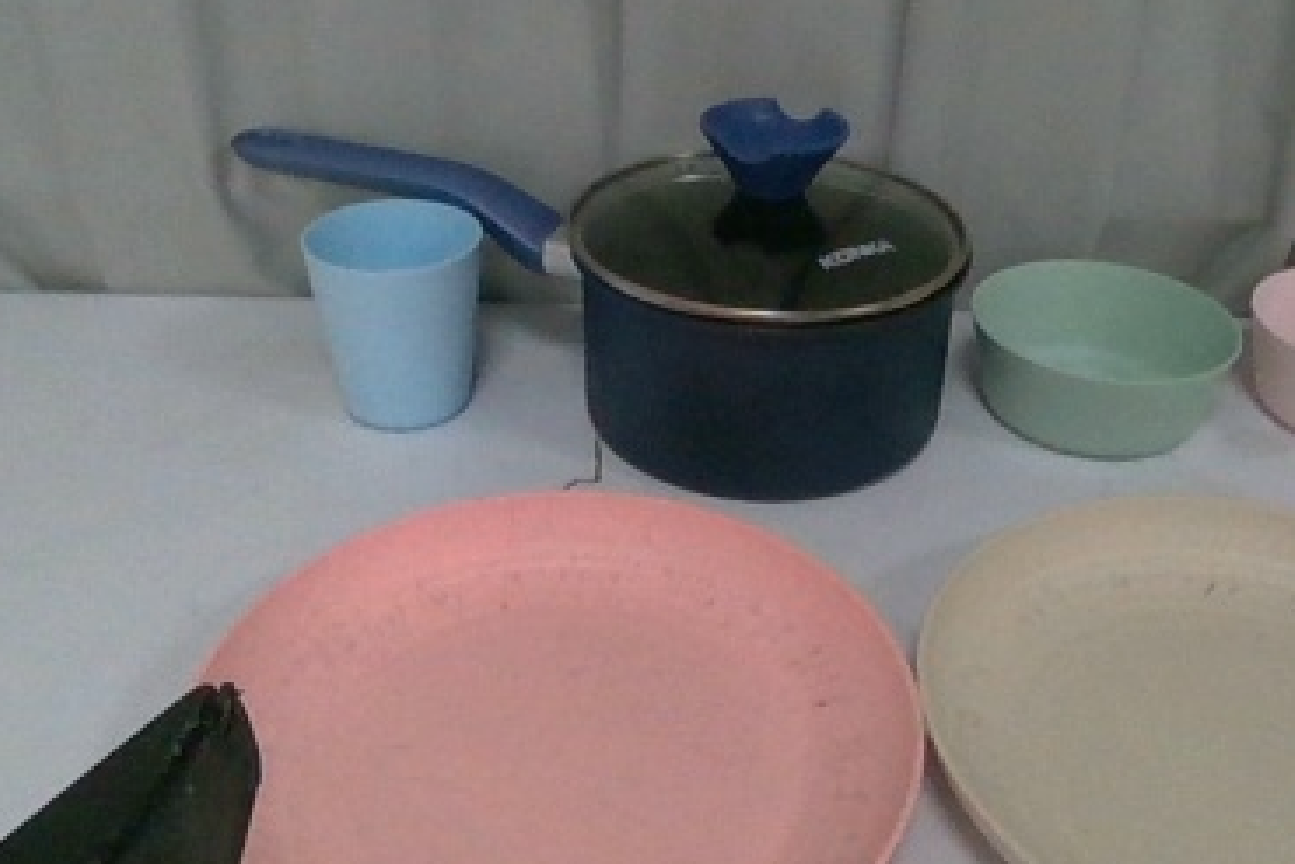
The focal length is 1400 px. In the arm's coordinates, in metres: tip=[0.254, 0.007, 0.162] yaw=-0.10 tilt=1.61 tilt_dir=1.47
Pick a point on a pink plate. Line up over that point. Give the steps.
Pink plate: pixel (568, 743)
Spot straight below the gripper: below the image
Gap right in the image: about -0.031 m
Gap up in the image: about 0.270 m
Image right, in the arm's axes = (cos(yaw), sin(yaw)) = (cos(-0.10), sin(-0.10)) = (0.995, -0.100)
Image up, in the arm's axes = (-sin(yaw), cos(yaw)) = (0.100, 0.995)
Move = gap right * image right + gap up * image up = -0.031 * (0.995, -0.100) + 0.270 * (0.100, 0.995) = (-0.004, 0.272) m
Target = tip + move = (0.254, 0.007) + (-0.004, 0.272) = (0.250, 0.279) m
Distance to move = sqrt((-0.004)^2 + 0.272^2) = 0.272 m
Lined up before the move (within 0.02 m)? 0.272 >= 0.02, so no
